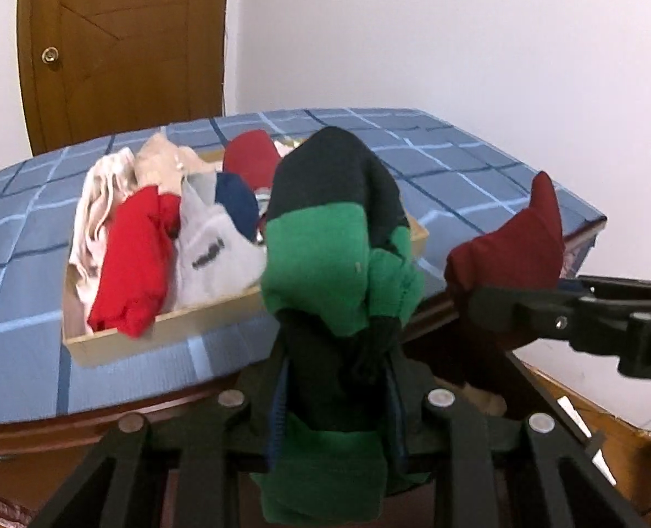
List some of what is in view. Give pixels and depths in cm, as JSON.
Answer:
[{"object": "wooden door", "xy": [126, 2], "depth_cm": 79.6}, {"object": "shallow wooden drawer", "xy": [181, 320], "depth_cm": 20.3}]

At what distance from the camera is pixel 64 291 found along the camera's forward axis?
0.196m

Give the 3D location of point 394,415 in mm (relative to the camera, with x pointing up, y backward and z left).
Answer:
(-39, -78, -17)

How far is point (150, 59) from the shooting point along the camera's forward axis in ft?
3.336

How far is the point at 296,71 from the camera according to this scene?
1077 millimetres

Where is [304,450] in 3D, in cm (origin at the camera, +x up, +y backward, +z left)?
(-5.5, -8.9, 0.7)

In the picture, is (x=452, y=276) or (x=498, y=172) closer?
(x=452, y=276)

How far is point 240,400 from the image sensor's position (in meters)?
0.079

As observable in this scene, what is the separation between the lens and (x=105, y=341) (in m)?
0.178

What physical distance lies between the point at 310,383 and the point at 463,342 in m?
0.334

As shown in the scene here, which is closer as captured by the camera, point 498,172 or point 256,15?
point 498,172

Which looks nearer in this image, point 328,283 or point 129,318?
point 328,283

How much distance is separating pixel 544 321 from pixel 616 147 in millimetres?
722

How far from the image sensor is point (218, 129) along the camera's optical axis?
1.839ft

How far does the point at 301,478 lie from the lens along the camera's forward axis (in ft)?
0.282

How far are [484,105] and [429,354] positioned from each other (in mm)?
618

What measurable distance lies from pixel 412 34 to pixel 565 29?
40.7cm

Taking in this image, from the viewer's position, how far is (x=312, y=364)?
0.316 feet
